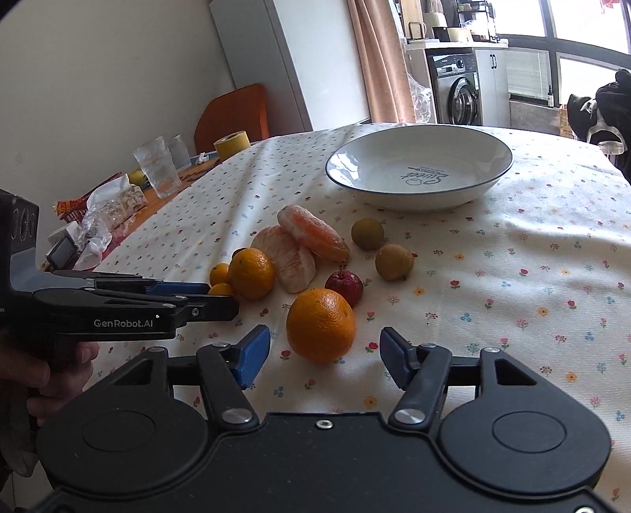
(1) How wide is the orange at [320, 319], for grasping purposes?
(1) 63 mm
(2) 38 mm
(3) 23 mm
Solution: (2)
